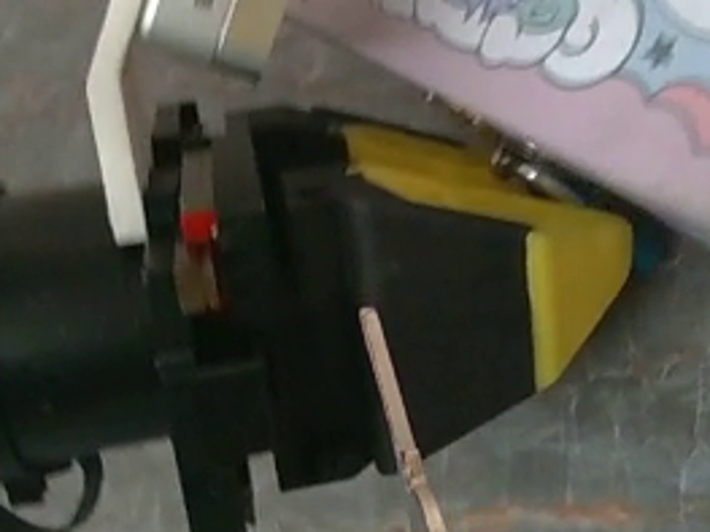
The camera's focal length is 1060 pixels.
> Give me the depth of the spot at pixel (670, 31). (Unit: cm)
16.2 centimeters
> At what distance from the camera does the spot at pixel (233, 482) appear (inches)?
7.6 inches
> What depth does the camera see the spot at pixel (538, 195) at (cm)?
23.5 centimeters
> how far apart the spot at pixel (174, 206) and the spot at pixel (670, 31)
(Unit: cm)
9.5 centimeters
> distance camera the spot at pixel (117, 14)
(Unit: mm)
186 millimeters
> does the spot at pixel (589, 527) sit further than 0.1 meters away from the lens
Yep
